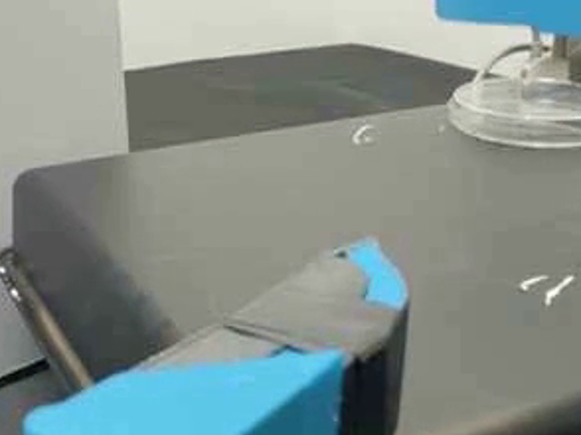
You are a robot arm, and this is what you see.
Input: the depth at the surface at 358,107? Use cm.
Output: 100.5
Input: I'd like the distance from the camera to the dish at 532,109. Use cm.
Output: 49.1
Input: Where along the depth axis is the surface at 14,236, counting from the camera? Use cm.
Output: 41.9
